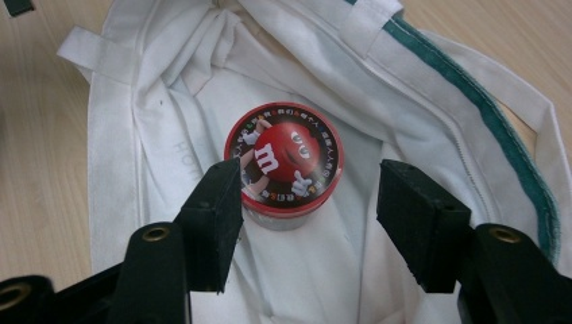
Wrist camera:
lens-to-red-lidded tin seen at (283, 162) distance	0.153 meters
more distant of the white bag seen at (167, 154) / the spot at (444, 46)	the spot at (444, 46)
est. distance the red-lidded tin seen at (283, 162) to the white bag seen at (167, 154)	0.102 meters
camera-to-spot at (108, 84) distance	0.207 meters
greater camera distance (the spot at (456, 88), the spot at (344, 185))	the spot at (344, 185)
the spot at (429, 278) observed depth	0.074 meters
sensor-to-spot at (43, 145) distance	0.231 meters
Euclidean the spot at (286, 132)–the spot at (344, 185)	0.089 meters
